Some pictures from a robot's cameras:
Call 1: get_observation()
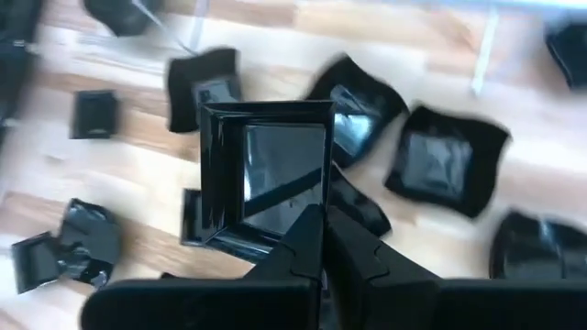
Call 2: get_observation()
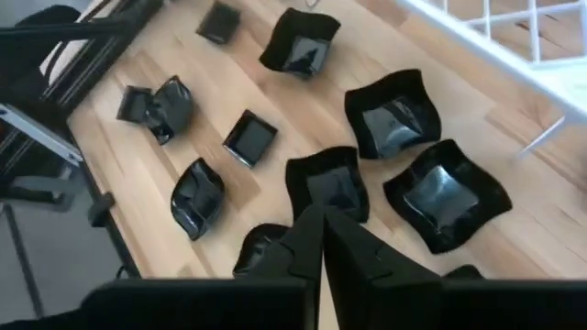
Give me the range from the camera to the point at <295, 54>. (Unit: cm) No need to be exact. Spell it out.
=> Forty centimetres.
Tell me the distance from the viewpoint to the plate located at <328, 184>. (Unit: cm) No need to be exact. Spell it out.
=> Thirty-six centimetres.
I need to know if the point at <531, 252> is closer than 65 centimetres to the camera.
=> Yes.
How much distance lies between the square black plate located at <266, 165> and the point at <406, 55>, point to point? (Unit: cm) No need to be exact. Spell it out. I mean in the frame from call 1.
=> Twenty-four centimetres.
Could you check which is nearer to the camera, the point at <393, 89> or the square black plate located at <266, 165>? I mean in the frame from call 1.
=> The square black plate located at <266, 165>.
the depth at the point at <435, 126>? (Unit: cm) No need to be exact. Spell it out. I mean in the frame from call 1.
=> Twenty-seven centimetres.
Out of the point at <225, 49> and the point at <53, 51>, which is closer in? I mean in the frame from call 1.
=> The point at <225, 49>.
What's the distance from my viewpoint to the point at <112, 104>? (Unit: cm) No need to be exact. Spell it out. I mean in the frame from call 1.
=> Thirty-nine centimetres.
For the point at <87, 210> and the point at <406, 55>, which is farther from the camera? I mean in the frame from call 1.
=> The point at <87, 210>.
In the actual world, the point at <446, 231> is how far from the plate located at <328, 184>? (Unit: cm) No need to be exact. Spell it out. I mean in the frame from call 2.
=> Thirteen centimetres.
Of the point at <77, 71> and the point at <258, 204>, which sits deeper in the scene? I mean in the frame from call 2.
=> The point at <77, 71>.
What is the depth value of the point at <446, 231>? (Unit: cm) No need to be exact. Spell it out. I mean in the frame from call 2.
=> Twenty-nine centimetres.
